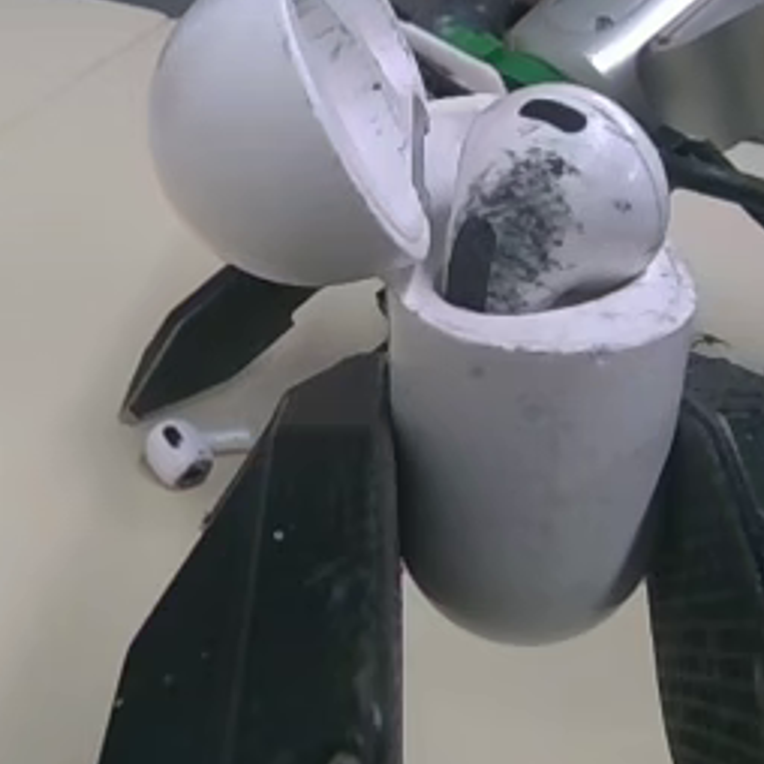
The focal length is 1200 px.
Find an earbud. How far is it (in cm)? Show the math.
Position in the image: (560, 203)
Edges: (455, 189), (666, 218)
Size in pixels = sqrt((666 - 455)^2 + (218 - 189)^2) = 213 px
True size ≈ 1.4 cm
Depth = focal length * true size / size in pixels = 1200 * 1.4 / 213 = 7.9 cm
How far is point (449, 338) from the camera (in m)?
0.072
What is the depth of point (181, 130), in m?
0.071
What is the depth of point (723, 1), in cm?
28.9
